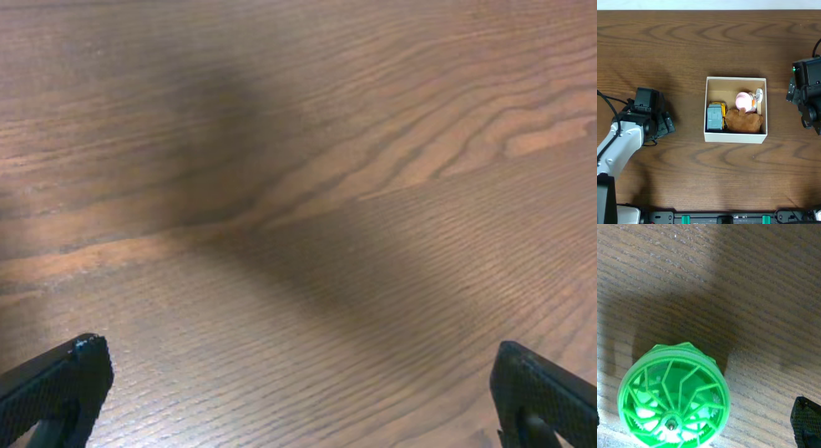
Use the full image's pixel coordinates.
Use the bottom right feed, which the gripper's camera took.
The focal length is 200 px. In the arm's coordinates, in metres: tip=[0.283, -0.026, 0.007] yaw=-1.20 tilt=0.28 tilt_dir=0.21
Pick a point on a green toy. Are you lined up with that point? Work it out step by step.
Green toy: pixel (673, 404)
Going straight down, the gripper lands at: (689, 407)
Offset right in the picture ≈ -0.007 m
Offset up in the picture ≈ 0.005 m
Picture right, in the arm's axes = (cos(yaw), sin(yaw)) = (cos(-1.20), sin(-1.20)) = (0.362, -0.932)
Picture up, in the arm's axes = (-sin(yaw), cos(yaw)) = (0.932, 0.362)
Move = offset right × picture right + offset up × picture up = -0.007 × (0.362, -0.932) + 0.005 × (0.932, 0.362) = (0.002, 0.008) m
Target = tip + move = (0.283, -0.026) + (0.002, 0.008) = (0.285, -0.018) m
Distance to move = √(0.002² + 0.008²) = 0.008 m
Lined up (within 0.02 m)? 0.008 < 0.02, so yes
